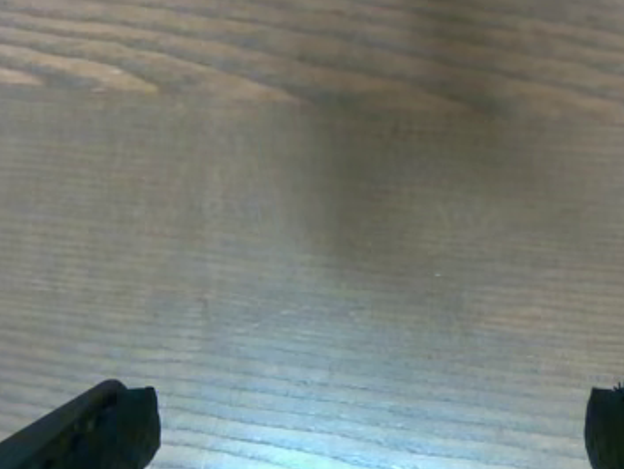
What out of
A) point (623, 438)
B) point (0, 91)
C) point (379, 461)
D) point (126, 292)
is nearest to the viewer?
point (623, 438)

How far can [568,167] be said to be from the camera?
278 mm

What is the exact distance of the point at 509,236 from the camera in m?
0.277

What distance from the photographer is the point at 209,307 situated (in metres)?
0.287

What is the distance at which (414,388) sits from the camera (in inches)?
10.72

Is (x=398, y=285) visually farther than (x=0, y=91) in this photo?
No

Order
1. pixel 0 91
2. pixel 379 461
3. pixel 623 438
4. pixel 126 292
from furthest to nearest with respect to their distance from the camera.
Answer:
pixel 0 91, pixel 126 292, pixel 379 461, pixel 623 438

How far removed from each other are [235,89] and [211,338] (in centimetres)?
12.6

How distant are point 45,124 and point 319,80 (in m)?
0.142

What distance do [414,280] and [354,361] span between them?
0.049 meters

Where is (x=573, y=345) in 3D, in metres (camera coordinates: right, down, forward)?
(0.127, 0.054, 0.267)

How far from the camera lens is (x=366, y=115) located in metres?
0.292

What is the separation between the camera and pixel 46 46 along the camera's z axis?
1.031 ft

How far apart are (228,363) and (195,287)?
1.59 inches

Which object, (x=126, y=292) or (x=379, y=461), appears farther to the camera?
(x=126, y=292)

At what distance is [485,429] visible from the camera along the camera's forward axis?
26.6cm

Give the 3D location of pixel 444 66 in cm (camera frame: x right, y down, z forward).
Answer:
(6.9, -8.8, 29.1)

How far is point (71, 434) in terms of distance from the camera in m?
0.083

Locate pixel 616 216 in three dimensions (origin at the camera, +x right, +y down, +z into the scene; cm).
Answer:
(15.2, -0.9, 27.2)

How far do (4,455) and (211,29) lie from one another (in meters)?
0.270

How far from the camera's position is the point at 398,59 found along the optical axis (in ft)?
0.966

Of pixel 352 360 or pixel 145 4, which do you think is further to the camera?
pixel 145 4
